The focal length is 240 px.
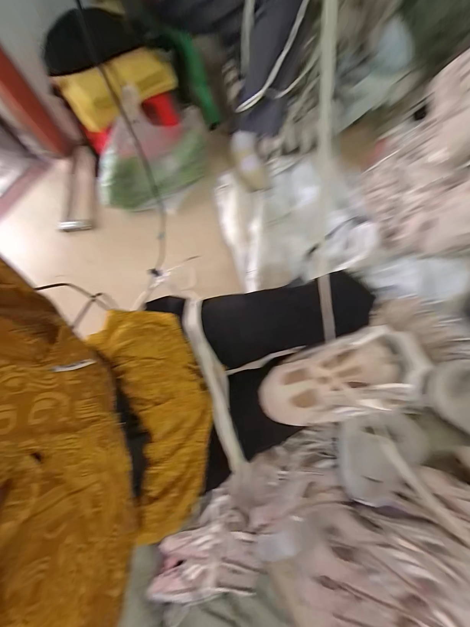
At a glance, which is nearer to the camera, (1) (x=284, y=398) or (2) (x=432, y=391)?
(1) (x=284, y=398)

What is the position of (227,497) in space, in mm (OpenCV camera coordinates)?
(-19, 478, 624)

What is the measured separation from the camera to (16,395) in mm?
158

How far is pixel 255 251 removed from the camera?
2.315 feet

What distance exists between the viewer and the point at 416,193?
0.607 metres

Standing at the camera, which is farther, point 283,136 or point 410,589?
point 283,136

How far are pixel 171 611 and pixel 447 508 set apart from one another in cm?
65.7

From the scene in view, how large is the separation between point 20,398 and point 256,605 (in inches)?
32.71

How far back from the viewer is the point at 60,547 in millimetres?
153

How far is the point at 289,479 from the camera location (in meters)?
0.544

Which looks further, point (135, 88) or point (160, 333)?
point (135, 88)

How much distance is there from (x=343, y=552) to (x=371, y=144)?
4.006ft

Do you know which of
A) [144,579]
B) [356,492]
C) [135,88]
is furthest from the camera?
[135,88]

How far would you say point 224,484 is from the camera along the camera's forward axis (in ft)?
2.065

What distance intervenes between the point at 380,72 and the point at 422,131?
0.401 m

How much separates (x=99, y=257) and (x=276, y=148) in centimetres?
73.5

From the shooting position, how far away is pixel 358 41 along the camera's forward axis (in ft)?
2.391

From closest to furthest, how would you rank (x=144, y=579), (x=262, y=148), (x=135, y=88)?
(x=144, y=579), (x=135, y=88), (x=262, y=148)

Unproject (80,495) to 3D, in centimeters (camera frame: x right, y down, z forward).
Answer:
(-11.8, 14.0, 18.3)

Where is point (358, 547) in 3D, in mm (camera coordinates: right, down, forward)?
(226, 429, 439)

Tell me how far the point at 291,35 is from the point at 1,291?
0.874m

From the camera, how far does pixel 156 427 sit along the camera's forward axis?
0.312m

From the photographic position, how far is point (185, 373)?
374mm
